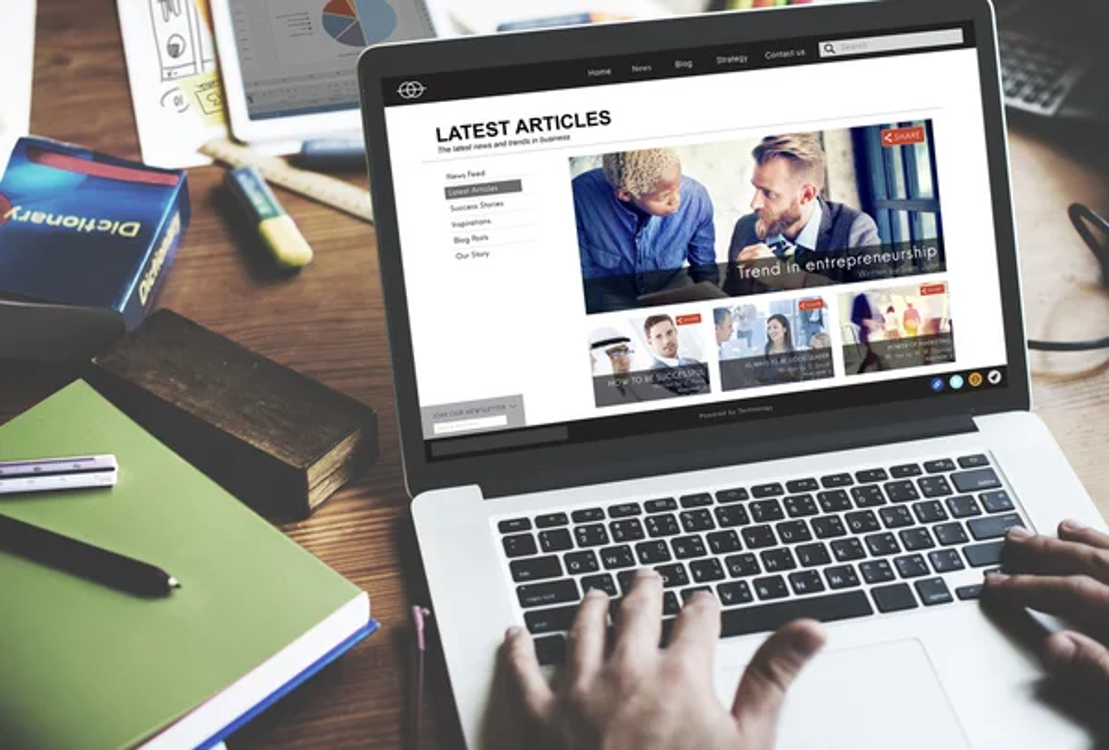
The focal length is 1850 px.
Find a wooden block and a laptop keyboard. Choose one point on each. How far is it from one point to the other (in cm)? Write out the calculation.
Wooden block: pixel (239, 414), depth ≈ 106.1 cm
Laptop keyboard: pixel (771, 547), depth ≈ 100.5 cm
Offset across the image ≈ 30.7 cm
Depth offset = 106.1 - 100.5 = 5.6 cm
Total distance = √(offset across the image² + depth offset²) = √(30.7² + 5.6²) = 31.2 cm
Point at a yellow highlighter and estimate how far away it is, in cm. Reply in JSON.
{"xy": [268, 218], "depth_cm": 123.0}
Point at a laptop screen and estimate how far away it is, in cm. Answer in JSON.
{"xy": [694, 235], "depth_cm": 105.1}
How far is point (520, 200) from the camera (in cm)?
103.9
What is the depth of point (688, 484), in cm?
104.1
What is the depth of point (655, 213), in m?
1.04
